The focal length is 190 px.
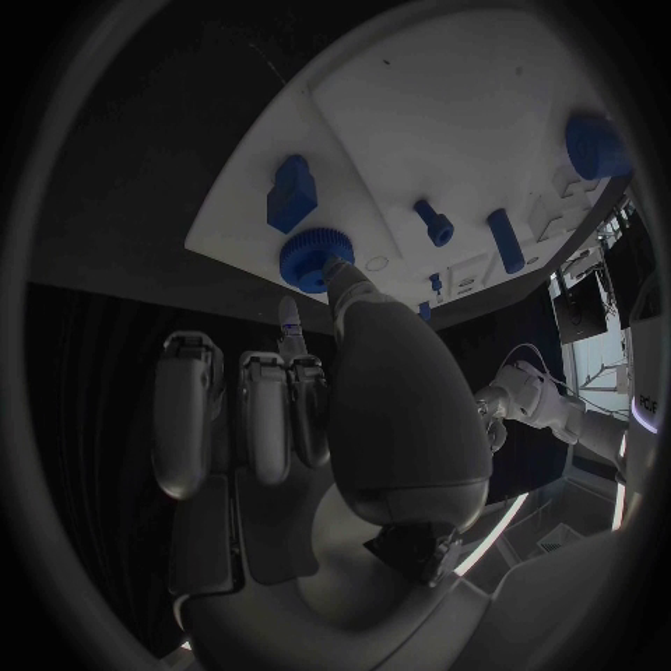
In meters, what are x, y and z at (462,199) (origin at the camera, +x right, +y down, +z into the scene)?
(0.083, -0.068, 0.089)

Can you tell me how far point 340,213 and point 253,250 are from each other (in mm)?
68

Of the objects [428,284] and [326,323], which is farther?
[326,323]

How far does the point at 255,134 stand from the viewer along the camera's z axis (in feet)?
0.198

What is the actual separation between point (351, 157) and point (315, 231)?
0.059m

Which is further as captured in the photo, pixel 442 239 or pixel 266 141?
pixel 442 239

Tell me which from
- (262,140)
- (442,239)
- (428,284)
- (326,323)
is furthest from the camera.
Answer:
(326,323)

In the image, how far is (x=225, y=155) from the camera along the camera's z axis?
0.225 feet

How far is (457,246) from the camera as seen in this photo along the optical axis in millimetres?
142

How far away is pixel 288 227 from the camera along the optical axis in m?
0.081

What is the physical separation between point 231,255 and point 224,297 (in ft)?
0.250

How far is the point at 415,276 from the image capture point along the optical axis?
214 mm

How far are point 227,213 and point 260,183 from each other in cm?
2.7

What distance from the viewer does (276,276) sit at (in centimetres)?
16.6

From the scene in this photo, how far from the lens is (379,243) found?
0.150m

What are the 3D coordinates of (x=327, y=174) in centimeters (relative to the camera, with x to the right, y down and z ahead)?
(-0.1, -6.9, 8.6)

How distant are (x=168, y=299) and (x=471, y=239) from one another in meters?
0.305

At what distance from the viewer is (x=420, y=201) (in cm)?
9.2

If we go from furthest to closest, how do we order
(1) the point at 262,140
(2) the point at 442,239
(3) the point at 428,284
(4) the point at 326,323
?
(4) the point at 326,323
(3) the point at 428,284
(2) the point at 442,239
(1) the point at 262,140

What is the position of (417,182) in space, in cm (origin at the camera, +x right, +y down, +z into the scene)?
(4.6, -6.4, 8.0)

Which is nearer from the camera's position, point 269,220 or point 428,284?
point 269,220

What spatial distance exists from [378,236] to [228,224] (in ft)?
0.364

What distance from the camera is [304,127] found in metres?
0.062
